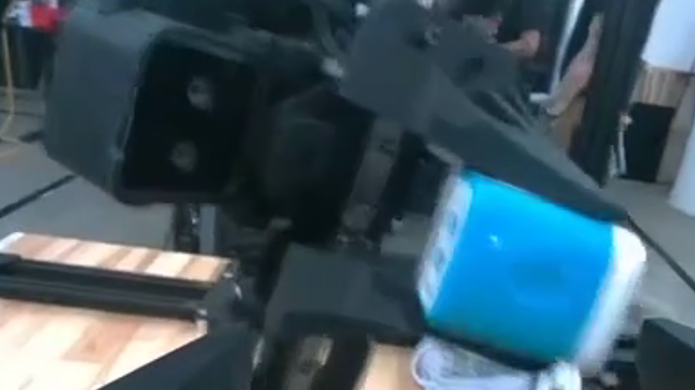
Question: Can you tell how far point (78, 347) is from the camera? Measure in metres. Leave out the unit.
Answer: 0.662

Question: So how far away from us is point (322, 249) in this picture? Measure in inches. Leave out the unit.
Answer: 7.1

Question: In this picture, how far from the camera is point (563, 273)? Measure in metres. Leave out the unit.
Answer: 0.125

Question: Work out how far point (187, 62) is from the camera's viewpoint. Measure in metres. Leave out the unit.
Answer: 0.161

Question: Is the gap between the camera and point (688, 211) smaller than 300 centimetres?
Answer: no

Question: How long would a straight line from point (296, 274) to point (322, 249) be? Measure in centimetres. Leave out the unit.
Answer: 1.7

